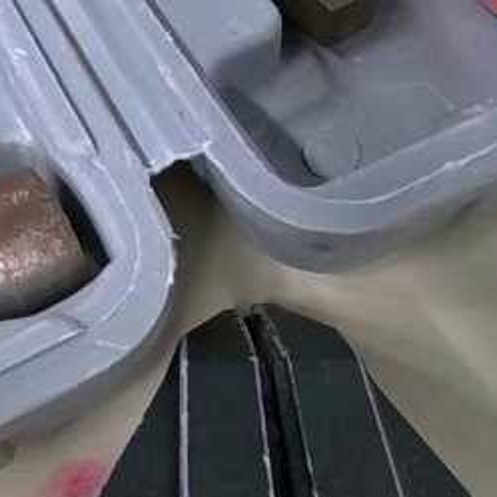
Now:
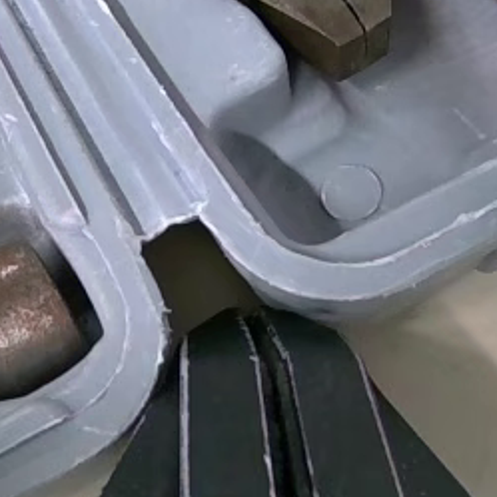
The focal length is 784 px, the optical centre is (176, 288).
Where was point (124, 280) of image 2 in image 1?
[135, 207]
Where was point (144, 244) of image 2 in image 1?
[152, 176]
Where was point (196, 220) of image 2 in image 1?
[201, 158]
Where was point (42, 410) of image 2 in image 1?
[56, 324]
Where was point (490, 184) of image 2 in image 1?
[469, 138]
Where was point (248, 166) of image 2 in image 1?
[241, 119]
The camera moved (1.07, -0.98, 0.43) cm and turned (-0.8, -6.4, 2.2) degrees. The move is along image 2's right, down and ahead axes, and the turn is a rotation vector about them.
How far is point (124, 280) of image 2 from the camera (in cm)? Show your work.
Same point in image 1: (135, 207)
Lens distortion: small
With the camera's turn undone = (135, 207) rotated by (0.8, 6.4, -2.2) degrees = (219, 196)
Disparity in x = 219 − 124 = 95 px
Pixels from centre = 219 − 176 = 43 px
Depth = (focal length × move right − pixels from centre × move ahead) / disparity = (784 × 1.07 − 43 × 0.43) / 95 = (838.88 − 18.49) / 95 = 820.39 / 95 = 8.6 cm
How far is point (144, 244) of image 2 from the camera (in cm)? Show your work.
Same point in image 1: (152, 176)
Lens distortion: small
With the camera's turn undone = (152, 176) rotated by (0.8, 6.4, -2.2) degrees = (235, 164)
Disparity in x = 235 − 144 = 91 px
Pixels from centre = 235 − 176 = 59 px
Depth = (focal length × move right − pixels from centre × move ahead) / disparity = (784 × 1.07 − 59 × 0.43) / 91 = (838.88 − 25.37) / 91 = 813.51 / 91 = 8.9 cm
